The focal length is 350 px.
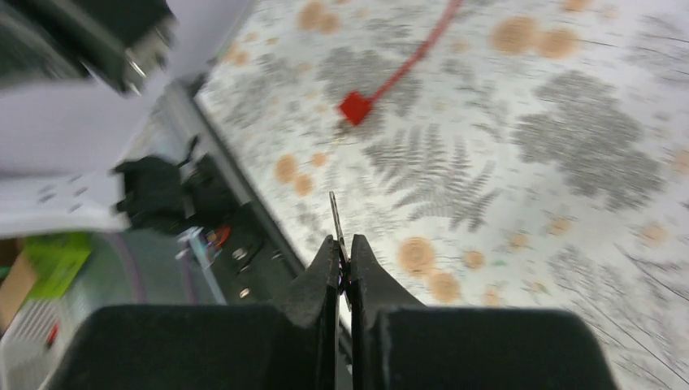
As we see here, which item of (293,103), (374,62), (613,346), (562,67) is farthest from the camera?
(293,103)

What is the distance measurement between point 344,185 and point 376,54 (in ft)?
0.533

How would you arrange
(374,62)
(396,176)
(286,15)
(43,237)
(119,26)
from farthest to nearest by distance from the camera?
1. (43,237)
2. (286,15)
3. (374,62)
4. (396,176)
5. (119,26)

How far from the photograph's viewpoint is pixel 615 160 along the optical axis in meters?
0.284

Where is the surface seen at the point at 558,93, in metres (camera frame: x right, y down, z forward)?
(0.189, -0.094, 0.312)

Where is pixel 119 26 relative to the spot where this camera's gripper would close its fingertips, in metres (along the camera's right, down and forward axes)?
(-0.051, -0.057, -0.071)

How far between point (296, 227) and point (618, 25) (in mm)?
382

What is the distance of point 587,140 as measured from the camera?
0.295 meters

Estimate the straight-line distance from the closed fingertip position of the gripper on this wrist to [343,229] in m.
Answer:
0.264

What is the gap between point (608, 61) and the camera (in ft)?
0.970

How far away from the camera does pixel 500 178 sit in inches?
12.93

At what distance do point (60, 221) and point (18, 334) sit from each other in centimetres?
100.5

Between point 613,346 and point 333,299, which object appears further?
point 613,346

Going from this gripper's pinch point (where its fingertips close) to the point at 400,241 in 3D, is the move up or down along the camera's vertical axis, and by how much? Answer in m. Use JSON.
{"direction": "down", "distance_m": 0.027}

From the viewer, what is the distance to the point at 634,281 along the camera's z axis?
0.267 metres

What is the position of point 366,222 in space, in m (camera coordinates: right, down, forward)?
(0.021, 0.026, 0.397)

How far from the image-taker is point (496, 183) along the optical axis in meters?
0.330

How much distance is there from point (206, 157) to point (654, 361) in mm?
574

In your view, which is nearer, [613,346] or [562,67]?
[613,346]

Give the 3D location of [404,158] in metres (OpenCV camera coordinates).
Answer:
(0.061, -0.044, 0.384)

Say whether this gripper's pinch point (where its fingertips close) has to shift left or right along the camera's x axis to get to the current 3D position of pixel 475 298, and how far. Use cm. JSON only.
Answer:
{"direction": "right", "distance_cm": 11.9}

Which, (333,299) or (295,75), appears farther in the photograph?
(295,75)

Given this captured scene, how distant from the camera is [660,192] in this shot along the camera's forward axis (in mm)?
266

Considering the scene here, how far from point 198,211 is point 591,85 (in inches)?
17.94

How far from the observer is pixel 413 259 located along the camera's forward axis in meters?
0.362

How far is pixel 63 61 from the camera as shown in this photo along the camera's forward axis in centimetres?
8.7

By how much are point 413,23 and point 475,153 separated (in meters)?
0.174
